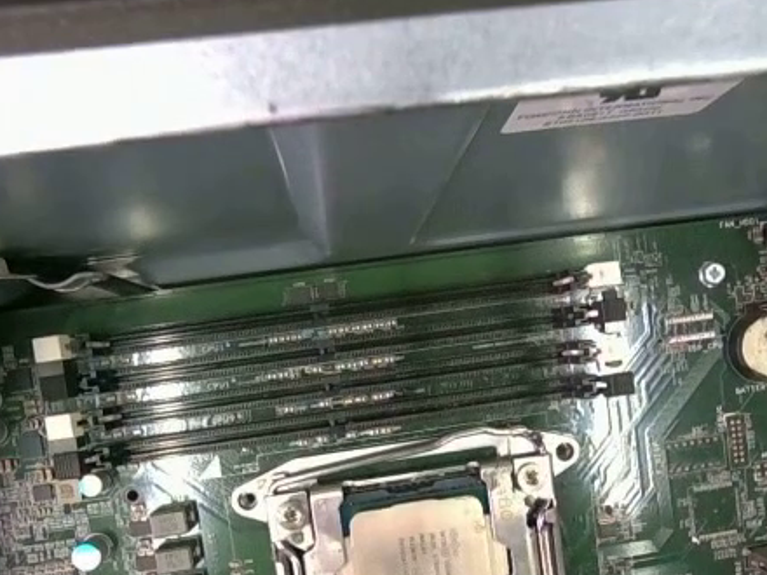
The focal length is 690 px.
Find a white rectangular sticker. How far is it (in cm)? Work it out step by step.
Pixel: (590, 115)
Edges: (511, 116), (723, 94)
Size in pixels = √((723 − 511)² + (116 − 94)²) = 213 px
Actual size ≈ 3.0 cm
Distance from the camera = focal length × actual size ÷ size in pixels = 690 × 3.0 ÷ 213 = 9.7 cm
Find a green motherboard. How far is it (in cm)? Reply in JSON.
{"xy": [717, 469], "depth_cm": 21.3}
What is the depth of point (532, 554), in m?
0.203
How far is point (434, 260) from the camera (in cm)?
20.1
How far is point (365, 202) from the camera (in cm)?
13.5
